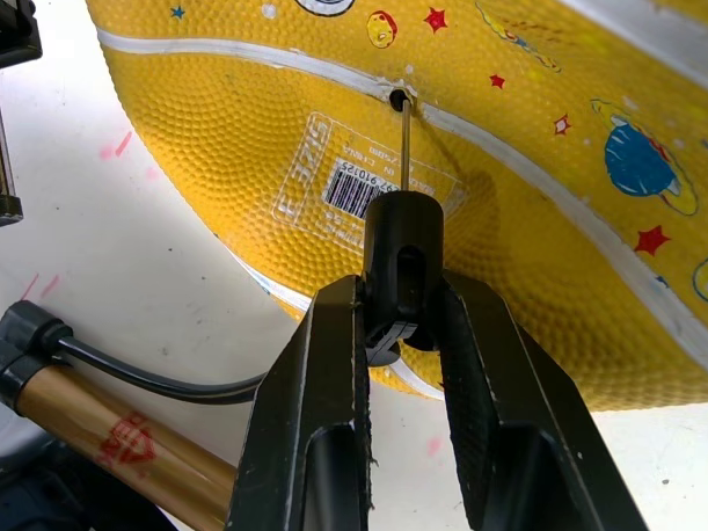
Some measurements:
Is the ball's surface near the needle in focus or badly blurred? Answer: In focus
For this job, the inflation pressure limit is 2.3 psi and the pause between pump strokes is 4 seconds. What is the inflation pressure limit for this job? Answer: The inflation pressure limit is 2.3 psi.
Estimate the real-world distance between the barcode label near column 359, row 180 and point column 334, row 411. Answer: 0.079 m
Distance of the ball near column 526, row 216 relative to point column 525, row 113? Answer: 0.021 m
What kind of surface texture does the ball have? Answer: The ball is covered in small raised bumps.
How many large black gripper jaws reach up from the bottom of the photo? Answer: Two jaws
